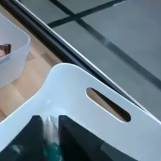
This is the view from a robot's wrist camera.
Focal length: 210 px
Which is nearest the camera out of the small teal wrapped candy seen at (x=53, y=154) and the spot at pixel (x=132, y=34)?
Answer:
The small teal wrapped candy seen at (x=53, y=154).
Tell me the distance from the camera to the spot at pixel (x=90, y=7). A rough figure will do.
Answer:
About 2.2 m.
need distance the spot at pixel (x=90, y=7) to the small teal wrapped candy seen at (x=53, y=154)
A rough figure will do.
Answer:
About 2.2 m.
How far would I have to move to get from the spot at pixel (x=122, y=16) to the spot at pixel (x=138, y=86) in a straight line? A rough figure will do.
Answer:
About 0.9 m.
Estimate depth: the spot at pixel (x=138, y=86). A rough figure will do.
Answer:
About 1.6 m.
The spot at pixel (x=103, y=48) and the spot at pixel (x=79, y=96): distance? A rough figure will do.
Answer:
About 1.6 m.
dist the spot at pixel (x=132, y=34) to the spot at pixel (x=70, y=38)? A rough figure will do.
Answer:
About 0.6 m.
